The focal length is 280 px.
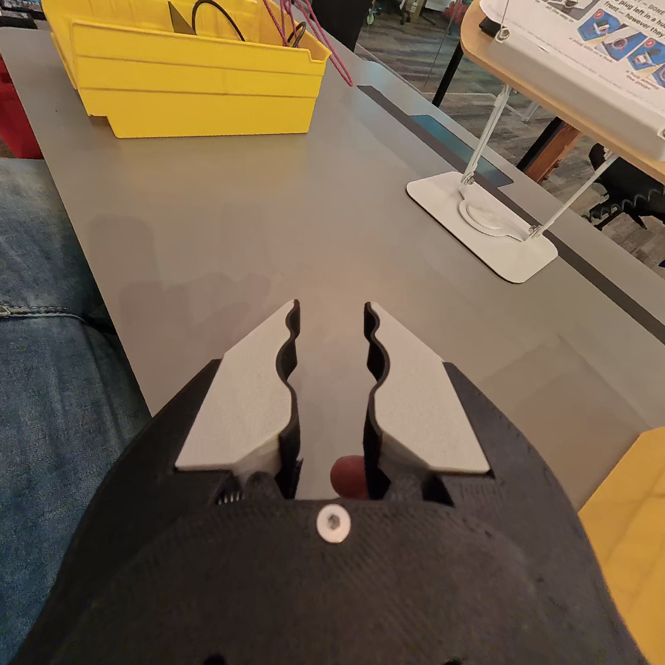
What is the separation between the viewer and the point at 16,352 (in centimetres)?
20.7

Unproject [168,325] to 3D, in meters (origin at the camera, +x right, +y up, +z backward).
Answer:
(-0.135, 0.006, -0.230)

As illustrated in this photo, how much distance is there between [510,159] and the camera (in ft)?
8.235

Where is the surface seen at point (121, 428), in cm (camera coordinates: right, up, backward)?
(-16.5, -7.5, -21.8)

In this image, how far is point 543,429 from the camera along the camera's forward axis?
0.264 m

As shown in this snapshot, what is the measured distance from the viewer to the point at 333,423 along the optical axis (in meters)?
0.220

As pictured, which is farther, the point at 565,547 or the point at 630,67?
the point at 630,67

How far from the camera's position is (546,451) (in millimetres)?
252

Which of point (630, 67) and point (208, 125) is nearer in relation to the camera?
point (630, 67)

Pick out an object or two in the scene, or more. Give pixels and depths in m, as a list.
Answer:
- yellow bin (201,82): 0.325 m
- bare table (251,215): 0.321 m

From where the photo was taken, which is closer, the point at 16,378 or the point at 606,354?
the point at 16,378

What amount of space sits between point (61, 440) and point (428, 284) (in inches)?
14.20

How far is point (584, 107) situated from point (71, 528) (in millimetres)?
553

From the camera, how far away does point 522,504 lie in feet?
0.185

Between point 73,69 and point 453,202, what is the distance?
1.592 feet

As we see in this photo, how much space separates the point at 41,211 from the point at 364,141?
0.458 meters

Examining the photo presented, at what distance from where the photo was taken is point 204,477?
0.060 m

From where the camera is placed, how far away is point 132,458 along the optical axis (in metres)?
0.064
